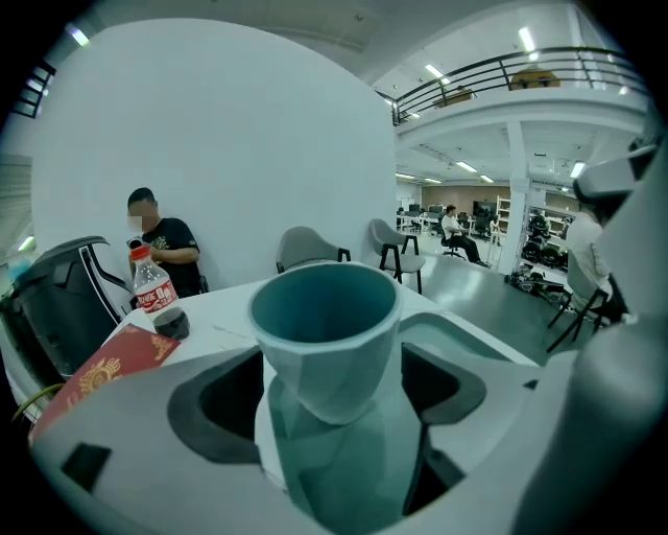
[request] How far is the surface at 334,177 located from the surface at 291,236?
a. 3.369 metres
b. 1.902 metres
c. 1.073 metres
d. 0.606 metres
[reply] d
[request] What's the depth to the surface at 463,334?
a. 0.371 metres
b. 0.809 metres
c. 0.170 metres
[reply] c
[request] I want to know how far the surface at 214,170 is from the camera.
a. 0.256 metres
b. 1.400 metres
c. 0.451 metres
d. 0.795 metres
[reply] d
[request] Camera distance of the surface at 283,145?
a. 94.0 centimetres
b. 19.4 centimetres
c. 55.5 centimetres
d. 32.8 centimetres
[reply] a
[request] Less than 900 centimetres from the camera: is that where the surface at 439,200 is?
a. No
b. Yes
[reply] b
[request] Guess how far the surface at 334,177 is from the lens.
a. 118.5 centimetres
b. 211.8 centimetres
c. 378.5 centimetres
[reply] a
